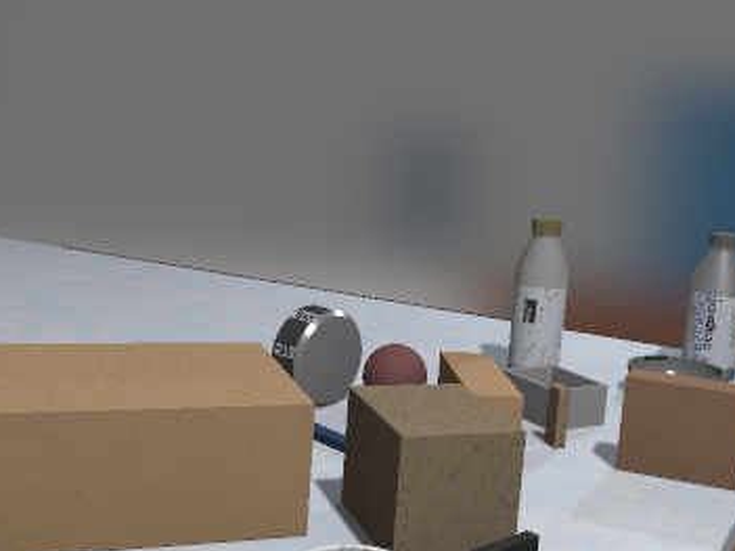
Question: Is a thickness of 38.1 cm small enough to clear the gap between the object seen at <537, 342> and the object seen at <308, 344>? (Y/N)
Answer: N

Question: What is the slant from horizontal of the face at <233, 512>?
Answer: 90°

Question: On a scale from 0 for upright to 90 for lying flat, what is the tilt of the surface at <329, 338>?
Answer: 0°

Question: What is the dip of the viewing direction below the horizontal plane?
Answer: 10°

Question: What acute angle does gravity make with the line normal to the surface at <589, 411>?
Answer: 90°

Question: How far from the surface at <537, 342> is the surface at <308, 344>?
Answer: 26.4 cm

